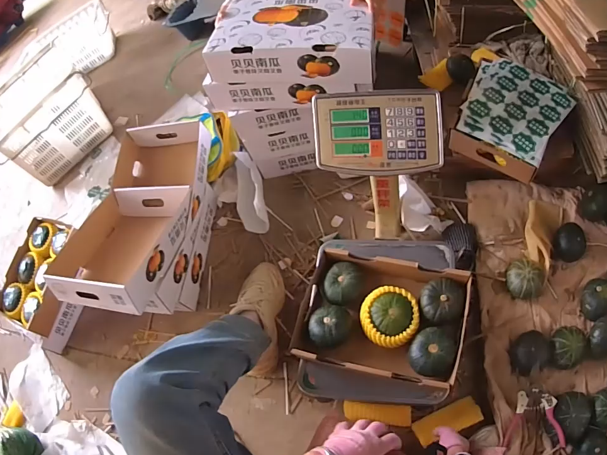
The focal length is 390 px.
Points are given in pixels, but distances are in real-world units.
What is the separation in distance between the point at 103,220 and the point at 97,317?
0.924 feet

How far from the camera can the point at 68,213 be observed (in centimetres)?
124.2

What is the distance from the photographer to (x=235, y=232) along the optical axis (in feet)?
3.365

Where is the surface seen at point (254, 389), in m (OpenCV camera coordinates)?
(-0.100, 0.361, 0.802)

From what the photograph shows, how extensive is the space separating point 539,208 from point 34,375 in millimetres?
1459

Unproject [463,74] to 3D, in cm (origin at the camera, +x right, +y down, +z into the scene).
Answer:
(43.3, -38.8, 89.1)

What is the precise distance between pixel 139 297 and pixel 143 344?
283 millimetres

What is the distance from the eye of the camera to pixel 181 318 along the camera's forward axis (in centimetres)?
93.7

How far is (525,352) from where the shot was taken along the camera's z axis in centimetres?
65.8

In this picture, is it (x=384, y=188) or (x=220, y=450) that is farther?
(x=384, y=188)

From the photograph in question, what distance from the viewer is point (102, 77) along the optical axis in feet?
5.782

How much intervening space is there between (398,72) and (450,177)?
0.404 meters

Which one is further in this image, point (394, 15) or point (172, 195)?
point (394, 15)

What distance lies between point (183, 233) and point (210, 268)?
0.144m

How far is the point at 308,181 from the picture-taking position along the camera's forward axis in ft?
3.468

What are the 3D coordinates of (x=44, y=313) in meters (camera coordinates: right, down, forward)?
(-0.696, 0.246, 0.863)

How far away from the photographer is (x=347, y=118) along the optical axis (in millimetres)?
661

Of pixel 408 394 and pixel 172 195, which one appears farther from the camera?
pixel 172 195

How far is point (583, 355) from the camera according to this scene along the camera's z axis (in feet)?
2.106

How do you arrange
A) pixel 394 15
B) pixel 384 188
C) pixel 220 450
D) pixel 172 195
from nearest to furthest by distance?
1. pixel 220 450
2. pixel 384 188
3. pixel 172 195
4. pixel 394 15

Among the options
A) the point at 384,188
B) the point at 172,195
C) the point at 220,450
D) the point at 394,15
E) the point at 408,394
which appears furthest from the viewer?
the point at 394,15

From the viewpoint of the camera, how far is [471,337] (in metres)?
0.764

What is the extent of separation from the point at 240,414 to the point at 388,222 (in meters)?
0.541
